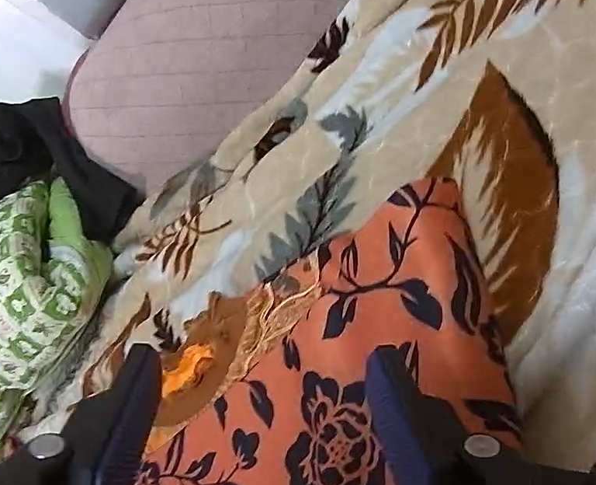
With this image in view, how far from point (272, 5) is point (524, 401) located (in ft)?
1.265

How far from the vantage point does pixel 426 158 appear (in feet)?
0.910

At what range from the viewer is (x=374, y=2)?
1.216 ft

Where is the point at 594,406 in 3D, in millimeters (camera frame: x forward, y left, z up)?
(148, -114, -62)

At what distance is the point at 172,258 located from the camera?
47.1 centimetres

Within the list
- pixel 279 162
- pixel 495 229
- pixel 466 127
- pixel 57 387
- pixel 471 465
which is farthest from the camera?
pixel 57 387

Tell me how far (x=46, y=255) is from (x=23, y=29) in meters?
0.415

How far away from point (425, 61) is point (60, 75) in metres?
0.672

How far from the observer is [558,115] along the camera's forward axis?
212 mm

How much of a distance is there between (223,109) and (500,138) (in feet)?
1.001

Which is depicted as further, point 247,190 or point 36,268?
point 36,268

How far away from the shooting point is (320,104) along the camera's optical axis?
388mm

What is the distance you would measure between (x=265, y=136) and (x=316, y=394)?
28.1 cm

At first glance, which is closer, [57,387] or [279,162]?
[279,162]

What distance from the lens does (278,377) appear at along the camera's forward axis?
0.267 metres

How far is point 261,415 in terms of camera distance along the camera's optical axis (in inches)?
10.50

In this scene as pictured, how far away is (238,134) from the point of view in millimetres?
471

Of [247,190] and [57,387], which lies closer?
[247,190]

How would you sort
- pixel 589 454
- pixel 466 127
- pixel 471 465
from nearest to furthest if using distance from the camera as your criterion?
pixel 471 465
pixel 589 454
pixel 466 127

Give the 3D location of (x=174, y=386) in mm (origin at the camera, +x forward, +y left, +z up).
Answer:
(353, 95, -113)

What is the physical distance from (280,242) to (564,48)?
226 mm

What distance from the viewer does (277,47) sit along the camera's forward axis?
1.403ft

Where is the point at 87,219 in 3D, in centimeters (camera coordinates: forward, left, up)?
(54.9, 25.9, 2.7)
